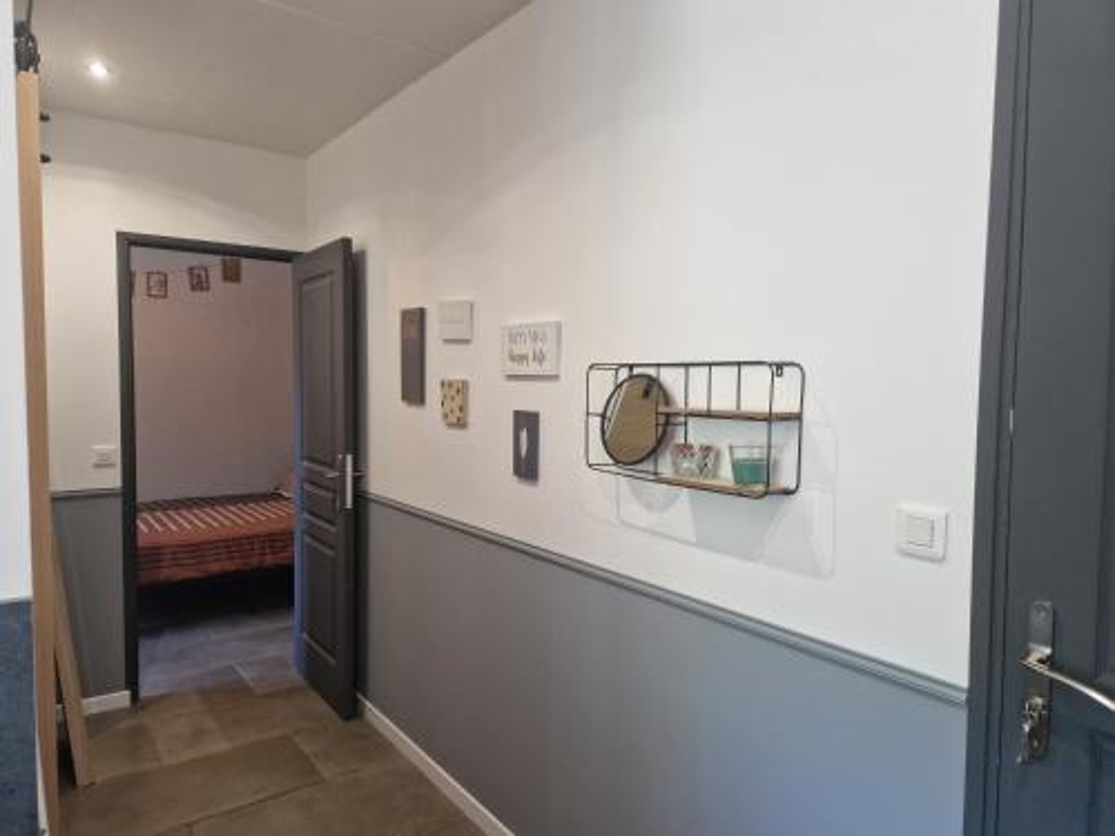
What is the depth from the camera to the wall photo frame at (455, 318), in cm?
259.0
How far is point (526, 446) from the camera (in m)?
2.27
